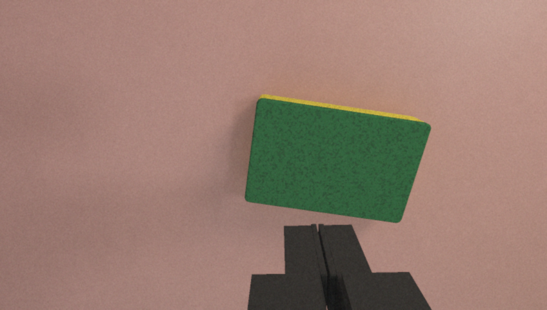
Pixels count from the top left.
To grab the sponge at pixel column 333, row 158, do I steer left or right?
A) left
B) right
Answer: B
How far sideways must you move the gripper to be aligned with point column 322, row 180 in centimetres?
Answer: right by 1.3cm
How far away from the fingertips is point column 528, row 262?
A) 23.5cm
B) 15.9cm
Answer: A
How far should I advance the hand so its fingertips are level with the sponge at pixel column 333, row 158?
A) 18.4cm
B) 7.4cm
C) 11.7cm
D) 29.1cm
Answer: B
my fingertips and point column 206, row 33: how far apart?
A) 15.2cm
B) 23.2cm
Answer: A
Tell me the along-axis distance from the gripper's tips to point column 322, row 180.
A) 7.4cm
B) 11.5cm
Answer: A
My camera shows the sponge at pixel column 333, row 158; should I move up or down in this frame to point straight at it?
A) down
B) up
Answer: B
